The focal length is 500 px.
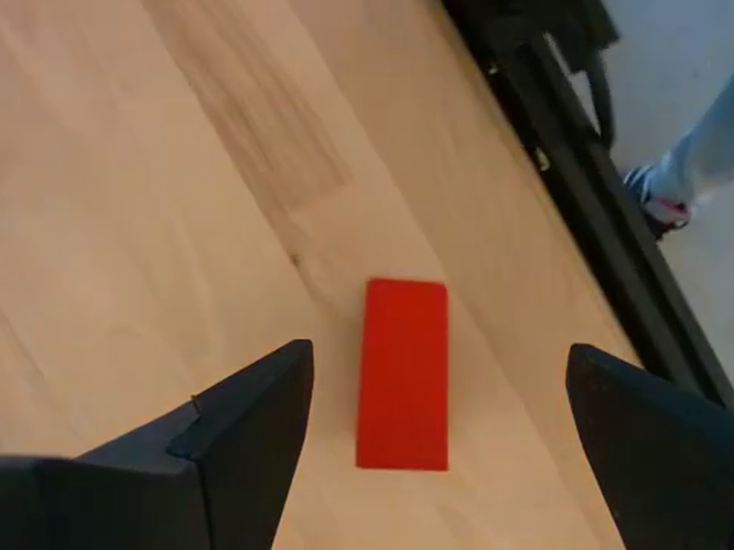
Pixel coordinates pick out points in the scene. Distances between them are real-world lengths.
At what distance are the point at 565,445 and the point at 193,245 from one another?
0.533ft

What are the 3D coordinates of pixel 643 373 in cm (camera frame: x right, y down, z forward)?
(4.9, 1.7, 8.4)

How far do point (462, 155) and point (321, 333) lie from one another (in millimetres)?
87

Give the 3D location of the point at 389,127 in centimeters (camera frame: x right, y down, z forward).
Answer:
(0.9, -5.6, 18.9)

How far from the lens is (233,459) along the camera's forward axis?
6.8 centimetres

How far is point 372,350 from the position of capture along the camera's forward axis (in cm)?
17.9

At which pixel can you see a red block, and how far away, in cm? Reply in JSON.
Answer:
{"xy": [405, 375], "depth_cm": 17.7}

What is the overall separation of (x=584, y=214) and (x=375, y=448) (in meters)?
0.120

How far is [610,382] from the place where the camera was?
0.084 metres

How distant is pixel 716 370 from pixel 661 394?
0.159 m

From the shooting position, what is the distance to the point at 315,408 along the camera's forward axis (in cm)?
18.5

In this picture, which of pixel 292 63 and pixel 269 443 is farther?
pixel 292 63

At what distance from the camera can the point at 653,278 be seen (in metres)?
0.194

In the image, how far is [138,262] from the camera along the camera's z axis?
182 millimetres

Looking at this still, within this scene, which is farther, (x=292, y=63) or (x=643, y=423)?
(x=292, y=63)

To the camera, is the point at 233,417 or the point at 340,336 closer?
the point at 233,417

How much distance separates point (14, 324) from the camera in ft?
0.588

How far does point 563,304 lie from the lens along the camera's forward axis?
0.631 ft
